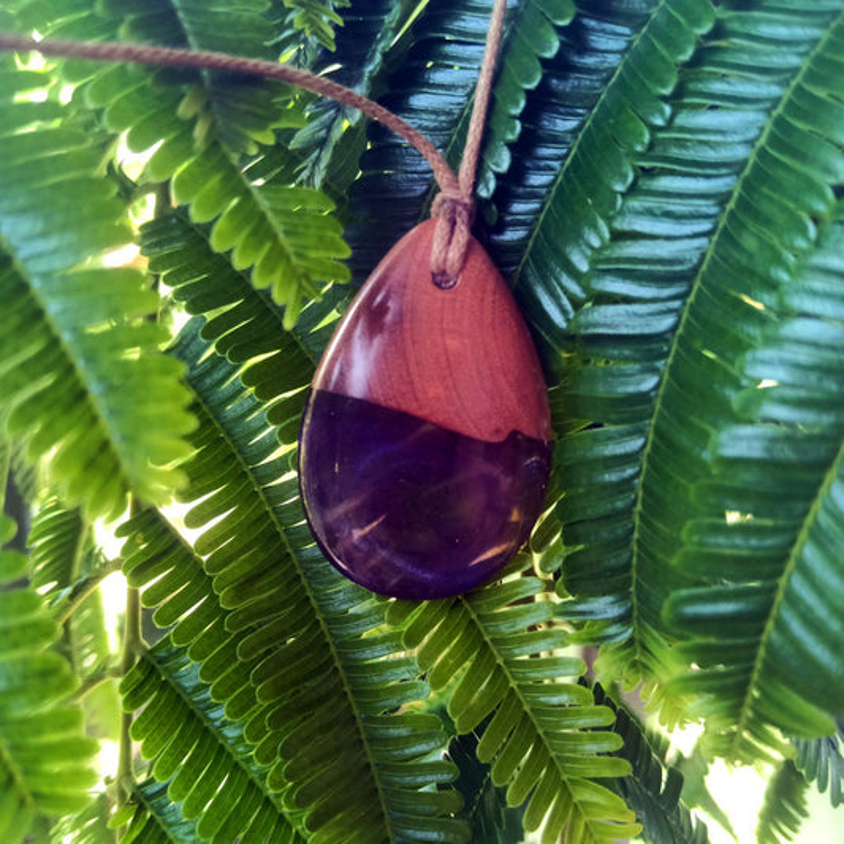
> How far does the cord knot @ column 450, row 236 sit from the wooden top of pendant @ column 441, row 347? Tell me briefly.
Roughly 0.014 m.
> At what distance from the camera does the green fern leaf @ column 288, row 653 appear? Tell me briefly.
Depth: 0.136 m.
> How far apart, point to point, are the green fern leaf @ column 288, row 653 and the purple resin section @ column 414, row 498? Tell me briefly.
Close to 0.032 m.
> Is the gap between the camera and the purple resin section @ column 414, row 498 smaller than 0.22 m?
Yes
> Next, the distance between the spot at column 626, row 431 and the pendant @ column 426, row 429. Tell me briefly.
About 0.024 m apart.
